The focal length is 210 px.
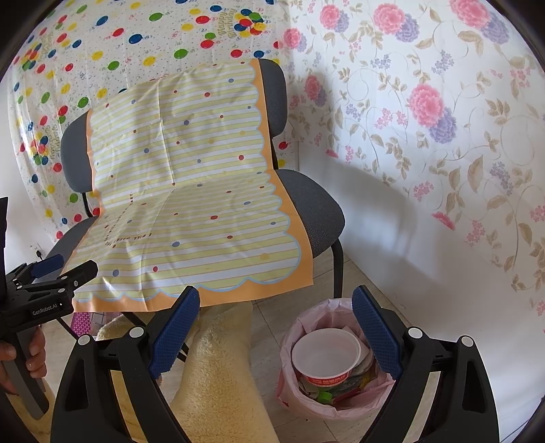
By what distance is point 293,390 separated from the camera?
303mm

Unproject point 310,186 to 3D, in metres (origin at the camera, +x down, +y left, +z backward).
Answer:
(-0.102, -0.081, -0.461)

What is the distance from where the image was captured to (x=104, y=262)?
31.1 centimetres

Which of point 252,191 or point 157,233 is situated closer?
point 157,233

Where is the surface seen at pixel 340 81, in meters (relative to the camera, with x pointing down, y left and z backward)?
(-0.515, -0.224, -0.554)

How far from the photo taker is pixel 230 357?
32.9 centimetres

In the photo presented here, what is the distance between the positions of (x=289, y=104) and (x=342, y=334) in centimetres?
97.0

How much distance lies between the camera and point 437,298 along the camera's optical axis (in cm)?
48.0

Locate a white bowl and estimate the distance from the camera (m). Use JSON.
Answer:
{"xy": [325, 354], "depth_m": 0.390}

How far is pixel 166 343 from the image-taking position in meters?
0.068

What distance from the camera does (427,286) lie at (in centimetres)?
51.5

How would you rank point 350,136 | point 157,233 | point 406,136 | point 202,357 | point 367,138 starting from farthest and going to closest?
point 350,136, point 367,138, point 406,136, point 157,233, point 202,357

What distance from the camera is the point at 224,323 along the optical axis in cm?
41.8

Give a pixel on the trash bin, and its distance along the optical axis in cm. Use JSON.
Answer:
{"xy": [299, 399], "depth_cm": 28.6}

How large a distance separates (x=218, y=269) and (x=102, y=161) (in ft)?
1.774

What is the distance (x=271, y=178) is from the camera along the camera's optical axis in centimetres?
52.8

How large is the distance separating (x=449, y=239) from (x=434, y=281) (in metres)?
0.153

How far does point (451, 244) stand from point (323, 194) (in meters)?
0.380

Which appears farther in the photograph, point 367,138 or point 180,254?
point 367,138
